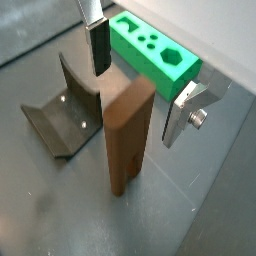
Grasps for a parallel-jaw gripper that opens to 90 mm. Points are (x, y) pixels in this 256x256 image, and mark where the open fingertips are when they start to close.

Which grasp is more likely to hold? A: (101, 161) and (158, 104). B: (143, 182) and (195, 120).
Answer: A

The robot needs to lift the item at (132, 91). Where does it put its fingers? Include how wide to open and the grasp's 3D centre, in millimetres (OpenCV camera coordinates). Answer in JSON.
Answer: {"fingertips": [[91, 140], [156, 102]], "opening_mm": 87, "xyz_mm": [2, -6, 181]}

